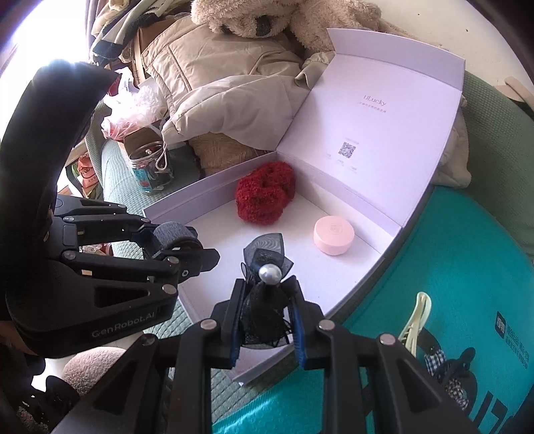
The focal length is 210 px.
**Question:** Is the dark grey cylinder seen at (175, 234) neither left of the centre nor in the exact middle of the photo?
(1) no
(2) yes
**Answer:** (1) no

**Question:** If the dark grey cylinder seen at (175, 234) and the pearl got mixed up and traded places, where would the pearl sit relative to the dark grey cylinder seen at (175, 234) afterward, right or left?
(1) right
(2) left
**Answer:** (2) left

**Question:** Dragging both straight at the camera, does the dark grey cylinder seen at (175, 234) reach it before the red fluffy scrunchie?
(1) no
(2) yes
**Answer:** (2) yes

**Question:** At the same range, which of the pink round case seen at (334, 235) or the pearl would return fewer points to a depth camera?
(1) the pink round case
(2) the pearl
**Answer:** (2) the pearl

